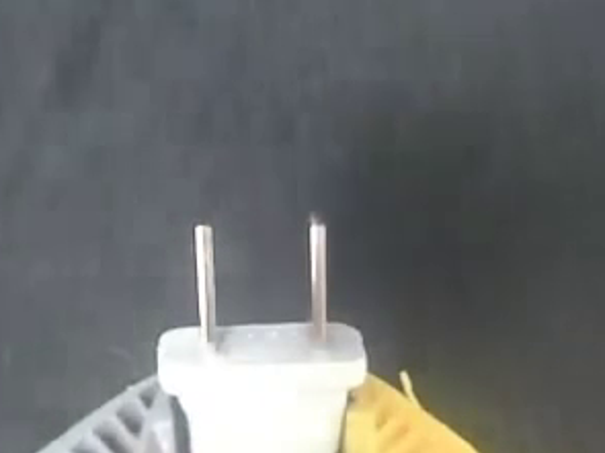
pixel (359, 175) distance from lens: 13.0 cm
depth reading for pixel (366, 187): 13.1 cm
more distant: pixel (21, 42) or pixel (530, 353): pixel (530, 353)
